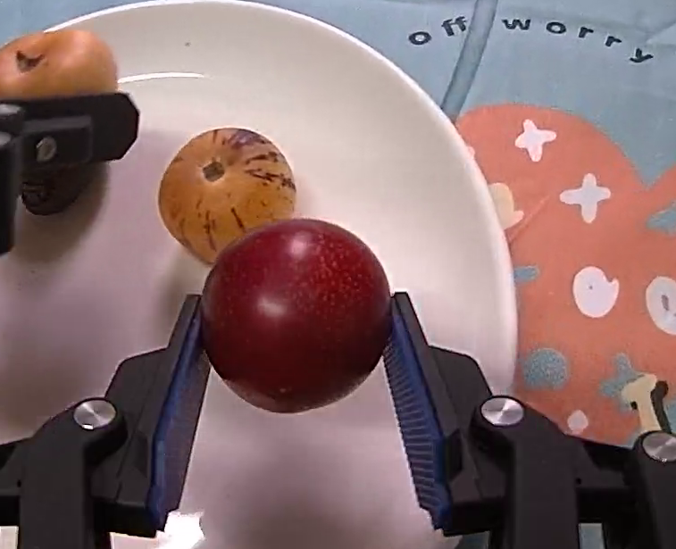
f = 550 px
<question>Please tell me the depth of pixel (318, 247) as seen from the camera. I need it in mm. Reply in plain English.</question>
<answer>Looking through the camera, pixel (318, 247) is about 105 mm away.</answer>
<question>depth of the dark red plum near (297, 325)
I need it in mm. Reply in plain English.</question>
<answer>The picture puts the dark red plum near (297, 325) at a depth of 100 mm.</answer>
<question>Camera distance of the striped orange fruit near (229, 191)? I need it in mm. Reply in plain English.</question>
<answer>In this image, the depth of the striped orange fruit near (229, 191) is roughly 150 mm.</answer>
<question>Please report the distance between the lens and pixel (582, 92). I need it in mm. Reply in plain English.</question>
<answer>Pixel (582, 92) lies at roughly 201 mm from the camera.</answer>
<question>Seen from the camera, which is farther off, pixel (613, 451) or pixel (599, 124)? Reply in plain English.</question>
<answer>Checking pixel (613, 451) against pixel (599, 124), the farther from the camera turns out to be pixel (599, 124).</answer>
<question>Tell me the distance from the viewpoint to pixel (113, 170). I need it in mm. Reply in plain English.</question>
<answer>The distance between the lens and pixel (113, 170) is 196 mm.</answer>
